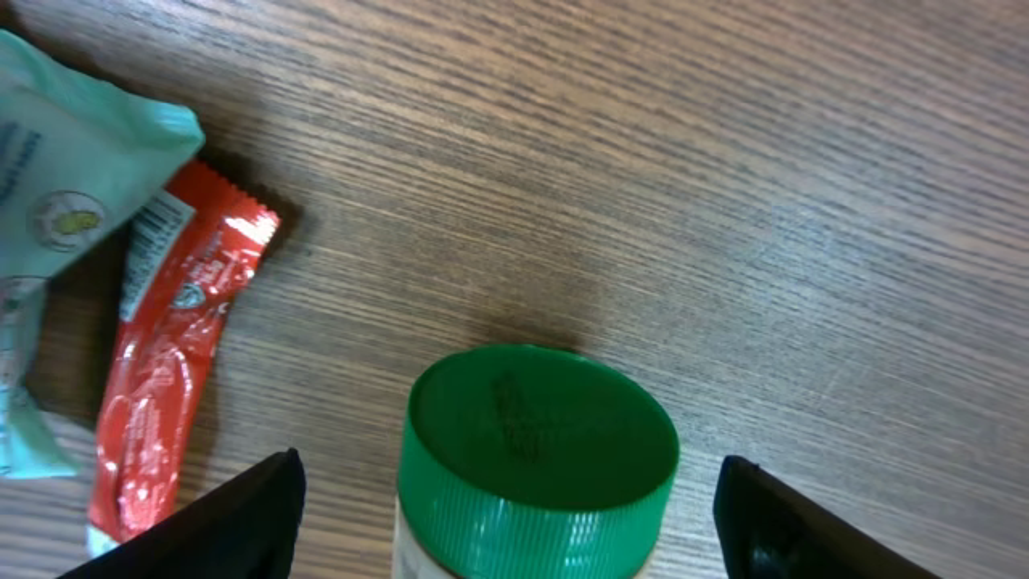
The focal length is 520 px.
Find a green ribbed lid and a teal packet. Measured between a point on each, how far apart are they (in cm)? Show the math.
Green ribbed lid: at (541, 451), depth: about 11.1 cm
Teal packet: at (98, 143), depth: about 10.6 cm
Difference in the image plane: about 11.1 cm
Depth difference = 11.1 - 10.6 = 0.5 cm
Straight-line distance = sqrt(difference in the image plane^2 + depth difference^2) = sqrt(11.1^2 + 0.5^2) = 11.1 cm
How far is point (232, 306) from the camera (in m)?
0.148
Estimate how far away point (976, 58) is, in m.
0.135
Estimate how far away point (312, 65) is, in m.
0.126
